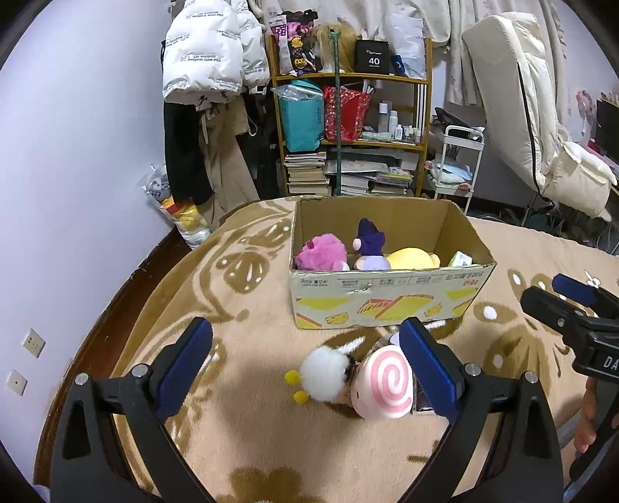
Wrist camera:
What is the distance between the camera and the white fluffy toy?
21.4 cm.

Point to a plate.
I don't see the plate anywhere in the frame.

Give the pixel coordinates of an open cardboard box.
(387,302)

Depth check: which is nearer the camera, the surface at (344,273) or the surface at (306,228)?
The surface at (344,273).

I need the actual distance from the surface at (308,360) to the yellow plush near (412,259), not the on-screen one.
19.9 cm.

